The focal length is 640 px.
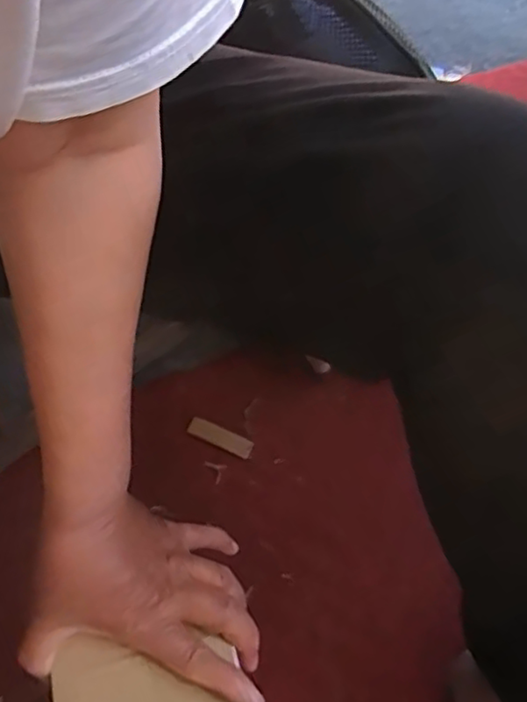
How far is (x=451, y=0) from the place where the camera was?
1.044 metres

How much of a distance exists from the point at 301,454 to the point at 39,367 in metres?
0.358

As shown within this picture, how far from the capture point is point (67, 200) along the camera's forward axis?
0.915ft

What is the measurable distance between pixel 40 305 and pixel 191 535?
7.87 inches

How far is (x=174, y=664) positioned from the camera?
37.6 centimetres

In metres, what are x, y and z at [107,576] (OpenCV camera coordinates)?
(-0.086, 0.120, 0.362)

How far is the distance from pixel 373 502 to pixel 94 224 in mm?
417

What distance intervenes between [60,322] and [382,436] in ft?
1.279

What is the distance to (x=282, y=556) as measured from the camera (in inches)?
23.98

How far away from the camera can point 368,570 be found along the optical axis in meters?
0.593

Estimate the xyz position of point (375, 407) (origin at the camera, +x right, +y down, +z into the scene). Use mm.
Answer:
(105, 48, 624)

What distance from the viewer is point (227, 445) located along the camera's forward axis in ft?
2.102

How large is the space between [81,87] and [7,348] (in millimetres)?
464

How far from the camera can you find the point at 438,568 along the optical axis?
0.576m

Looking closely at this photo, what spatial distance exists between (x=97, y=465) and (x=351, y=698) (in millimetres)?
342

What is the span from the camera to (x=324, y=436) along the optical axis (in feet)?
2.074

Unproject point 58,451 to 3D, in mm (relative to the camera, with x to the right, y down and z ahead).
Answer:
(-107, 50, 334)

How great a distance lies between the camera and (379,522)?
0.604 meters
